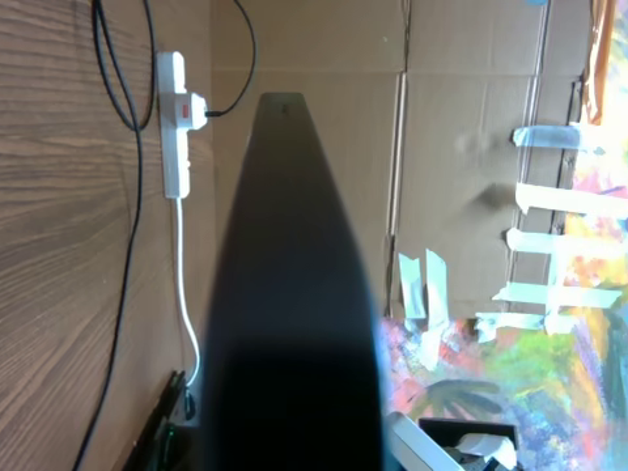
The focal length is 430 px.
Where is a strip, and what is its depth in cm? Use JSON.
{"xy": [535, 196], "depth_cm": 102.7}
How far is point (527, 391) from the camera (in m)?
1.155
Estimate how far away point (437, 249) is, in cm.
105.8
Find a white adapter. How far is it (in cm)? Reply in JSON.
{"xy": [183, 106], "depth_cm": 57.9}
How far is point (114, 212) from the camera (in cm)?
45.2
